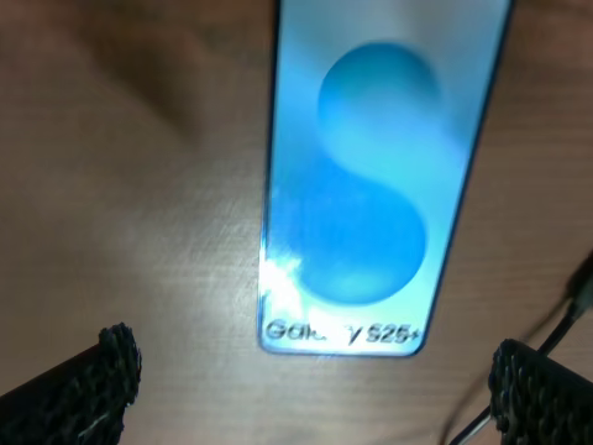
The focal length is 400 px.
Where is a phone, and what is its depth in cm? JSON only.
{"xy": [387, 61], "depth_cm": 13.2}
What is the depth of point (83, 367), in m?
0.081
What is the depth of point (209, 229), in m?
0.161
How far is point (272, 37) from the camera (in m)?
0.134
